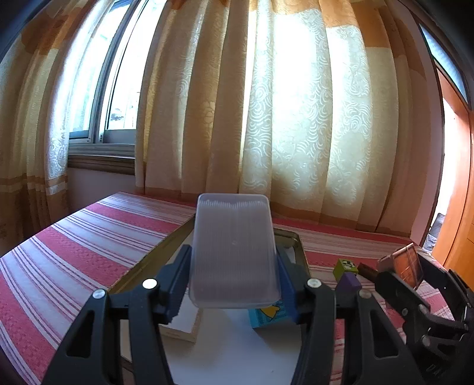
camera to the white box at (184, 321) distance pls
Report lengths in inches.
The estimated depth of the white box at (184, 321) from the camera is 5 in.
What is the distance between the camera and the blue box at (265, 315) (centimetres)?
Along the camera's viewing axis, the blue box at (265, 315) is 15 cm out.
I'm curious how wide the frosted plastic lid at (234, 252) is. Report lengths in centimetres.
Edge to edge, the frosted plastic lid at (234, 252) spans 5 cm.
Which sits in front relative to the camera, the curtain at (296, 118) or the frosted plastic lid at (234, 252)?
In this photo, of the curtain at (296, 118) and the frosted plastic lid at (234, 252), the one closer to the camera is the frosted plastic lid.
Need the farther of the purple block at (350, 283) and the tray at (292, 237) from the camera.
Seen from the camera, of the purple block at (350, 283) and the tray at (292, 237) the further one is the tray.
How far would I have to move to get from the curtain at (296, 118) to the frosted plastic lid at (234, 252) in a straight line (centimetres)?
The real-world distance between the curtain at (296, 118) and the frosted plastic lid at (234, 252) is approximately 45 cm.
